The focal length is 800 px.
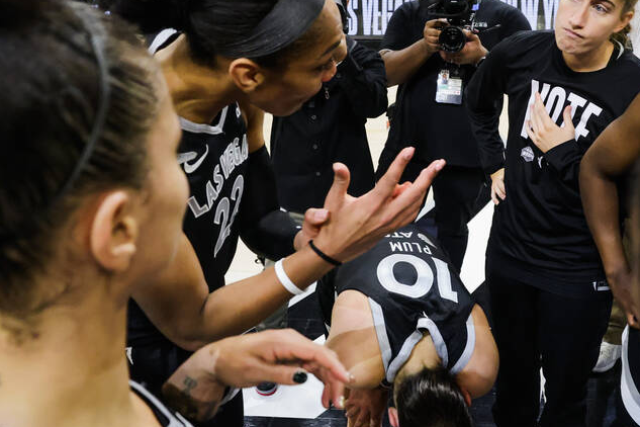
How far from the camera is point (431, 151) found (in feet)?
12.8

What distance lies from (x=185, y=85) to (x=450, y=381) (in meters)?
1.07

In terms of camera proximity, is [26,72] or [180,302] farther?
[180,302]

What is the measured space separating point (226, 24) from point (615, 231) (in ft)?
4.28

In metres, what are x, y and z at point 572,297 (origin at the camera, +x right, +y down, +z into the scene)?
(0.87, 0.29, 2.70)

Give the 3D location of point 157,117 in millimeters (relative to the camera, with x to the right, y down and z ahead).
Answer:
(-190, -111, 943)

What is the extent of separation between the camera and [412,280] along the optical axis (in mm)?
2392

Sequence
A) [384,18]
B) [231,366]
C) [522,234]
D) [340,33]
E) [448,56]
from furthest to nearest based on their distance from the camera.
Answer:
[384,18]
[448,56]
[522,234]
[340,33]
[231,366]

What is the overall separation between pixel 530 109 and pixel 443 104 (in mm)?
1068

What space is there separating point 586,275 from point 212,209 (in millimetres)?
1334

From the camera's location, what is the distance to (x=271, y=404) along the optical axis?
348 cm

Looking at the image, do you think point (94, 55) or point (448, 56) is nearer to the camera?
point (94, 55)

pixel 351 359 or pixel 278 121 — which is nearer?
pixel 351 359

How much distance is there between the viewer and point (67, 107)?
81 centimetres

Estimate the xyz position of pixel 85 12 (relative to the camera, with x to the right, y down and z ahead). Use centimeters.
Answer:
(-26, -22, 91)

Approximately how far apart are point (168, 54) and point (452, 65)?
6.73 ft

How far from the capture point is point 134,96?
2.94ft

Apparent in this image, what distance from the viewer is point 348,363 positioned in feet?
7.24

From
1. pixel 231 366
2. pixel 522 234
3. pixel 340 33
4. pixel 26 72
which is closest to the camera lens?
pixel 26 72

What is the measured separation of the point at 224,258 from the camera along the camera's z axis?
233 cm

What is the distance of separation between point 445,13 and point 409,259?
1.69 meters

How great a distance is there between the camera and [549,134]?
2669 mm

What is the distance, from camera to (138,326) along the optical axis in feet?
6.77
